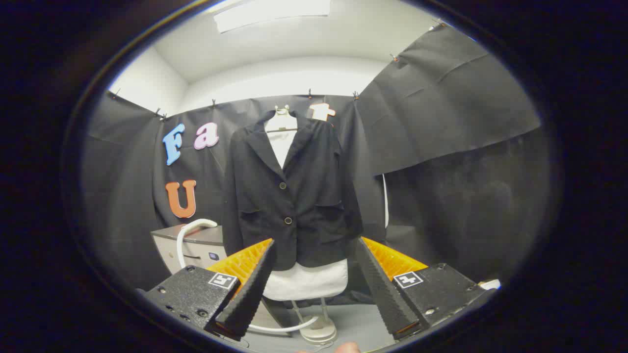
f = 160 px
The direct distance between the white mannequin torso located at (306, 279) and the black jacket located at (292, 196) works out to 33.6 cm.
The black jacket located at (292, 196) sits 49.1 cm from the camera.
Along the camera's viewing axis, the spot at (426, 114) is 50.1 cm out.
The depth of the white mannequin torso located at (306, 279) is 42.4 cm.
Relative to the camera, the spot at (341, 173) sits at a depth of 58.8 cm.
Taking depth into account, the spot at (397, 236) and the spot at (303, 64) are 189.6 cm apart.
Of the spot at (443, 161) and the spot at (226, 200), the one with the larger depth is the spot at (443, 161).
Of the spot at (303, 64) and the spot at (188, 140), the one with the larger depth is the spot at (303, 64).
